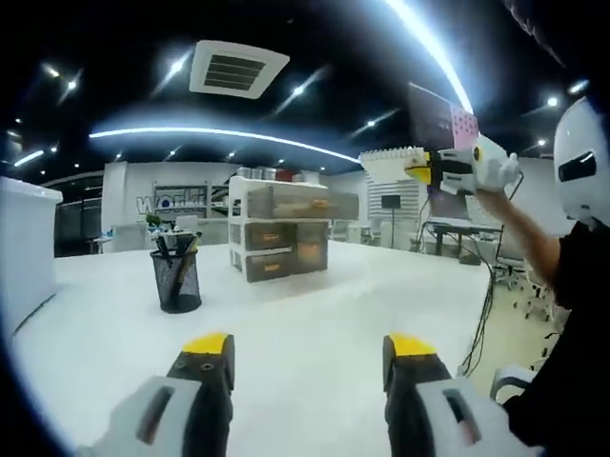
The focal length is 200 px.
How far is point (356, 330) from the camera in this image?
0.809ft

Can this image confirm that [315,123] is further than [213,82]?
Yes

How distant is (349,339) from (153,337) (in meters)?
0.258

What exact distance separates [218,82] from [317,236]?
232.4cm

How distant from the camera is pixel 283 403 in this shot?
4.94 inches

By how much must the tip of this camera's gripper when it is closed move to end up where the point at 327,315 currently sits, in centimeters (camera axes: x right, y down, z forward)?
(3.1, 6.4, 17.2)

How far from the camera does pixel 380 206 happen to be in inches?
207.32

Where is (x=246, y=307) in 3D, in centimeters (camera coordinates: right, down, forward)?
(-10.5, 11.0, 31.5)

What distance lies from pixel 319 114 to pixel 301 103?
49.0cm

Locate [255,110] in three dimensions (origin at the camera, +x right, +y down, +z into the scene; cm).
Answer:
(-91.2, -225.3, 283.9)

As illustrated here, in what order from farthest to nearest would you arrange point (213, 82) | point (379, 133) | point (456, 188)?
point (379, 133) > point (213, 82) > point (456, 188)

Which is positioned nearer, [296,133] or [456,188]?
[456,188]

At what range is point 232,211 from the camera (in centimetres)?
50.6

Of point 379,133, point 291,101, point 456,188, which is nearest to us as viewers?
point 456,188

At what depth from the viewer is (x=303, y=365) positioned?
0.180 metres

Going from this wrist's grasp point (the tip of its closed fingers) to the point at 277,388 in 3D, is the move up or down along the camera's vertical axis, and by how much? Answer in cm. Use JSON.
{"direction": "down", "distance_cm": 8.1}

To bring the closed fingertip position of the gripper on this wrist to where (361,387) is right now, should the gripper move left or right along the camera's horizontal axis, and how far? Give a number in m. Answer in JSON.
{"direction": "right", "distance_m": 0.050}

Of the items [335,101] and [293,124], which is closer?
[335,101]

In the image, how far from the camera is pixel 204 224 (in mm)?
1867

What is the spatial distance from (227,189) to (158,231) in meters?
3.029

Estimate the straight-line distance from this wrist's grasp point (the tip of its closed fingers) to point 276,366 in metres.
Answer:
0.098

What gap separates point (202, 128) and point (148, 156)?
2.338 m

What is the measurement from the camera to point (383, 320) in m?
0.270

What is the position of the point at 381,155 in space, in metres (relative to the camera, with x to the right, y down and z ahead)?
(0.122, -0.145, 0.300)

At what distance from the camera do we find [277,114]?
3.035 meters

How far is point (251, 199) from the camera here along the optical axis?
40.5 centimetres

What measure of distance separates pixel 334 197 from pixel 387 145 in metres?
4.809
